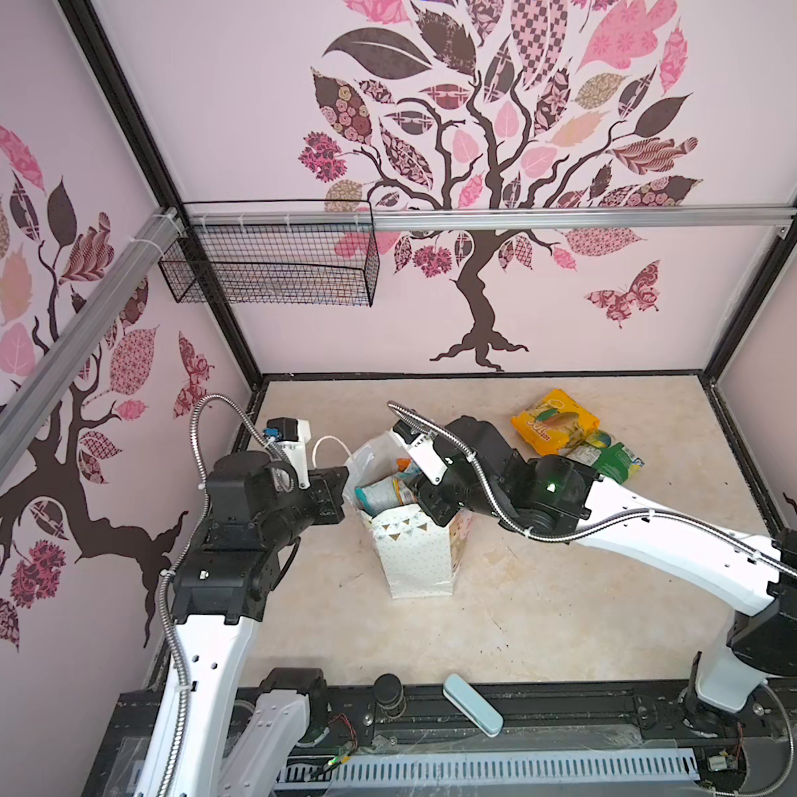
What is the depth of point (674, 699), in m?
0.764
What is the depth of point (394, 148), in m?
0.853
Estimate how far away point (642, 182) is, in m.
0.915
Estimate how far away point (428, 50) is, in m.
0.743
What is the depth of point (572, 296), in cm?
111.8
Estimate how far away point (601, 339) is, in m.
1.208
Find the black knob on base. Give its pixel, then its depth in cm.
(388, 689), 68.7 cm
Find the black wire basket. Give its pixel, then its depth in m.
(325, 252), 0.964 m
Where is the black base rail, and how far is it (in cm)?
(338, 726), 73.5 cm
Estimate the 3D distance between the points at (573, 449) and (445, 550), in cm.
42.4
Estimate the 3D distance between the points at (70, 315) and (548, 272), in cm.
85.7
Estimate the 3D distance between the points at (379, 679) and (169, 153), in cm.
94.8
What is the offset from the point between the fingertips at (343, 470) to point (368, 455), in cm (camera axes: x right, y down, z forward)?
2.1, -1.5, 8.9
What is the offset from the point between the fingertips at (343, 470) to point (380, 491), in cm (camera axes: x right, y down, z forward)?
4.1, 4.3, 7.9
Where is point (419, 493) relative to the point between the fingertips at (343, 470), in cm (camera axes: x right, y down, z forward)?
12.4, 1.6, -11.9
